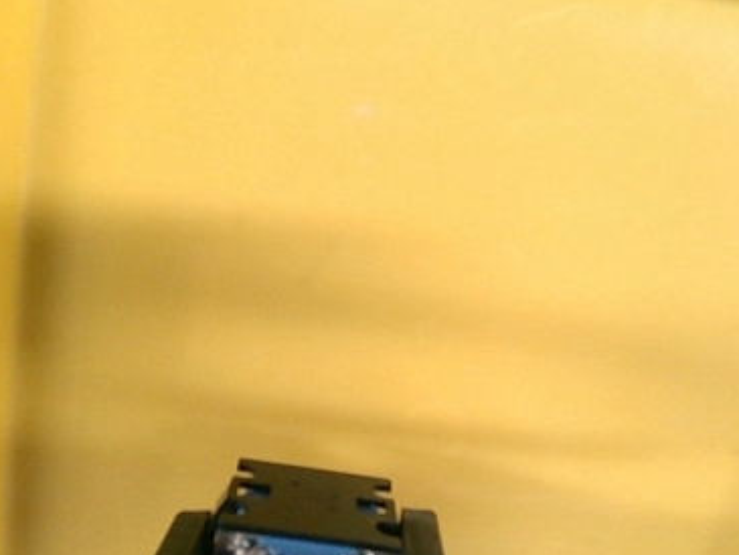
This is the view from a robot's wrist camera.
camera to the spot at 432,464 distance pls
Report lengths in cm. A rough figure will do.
20 cm.
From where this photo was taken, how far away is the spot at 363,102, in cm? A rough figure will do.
18 cm.
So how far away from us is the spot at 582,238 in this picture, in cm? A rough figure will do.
19 cm.
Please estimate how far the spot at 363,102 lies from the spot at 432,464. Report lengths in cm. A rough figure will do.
9 cm.
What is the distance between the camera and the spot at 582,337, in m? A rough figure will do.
0.19 m.
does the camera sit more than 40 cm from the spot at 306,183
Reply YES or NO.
NO.
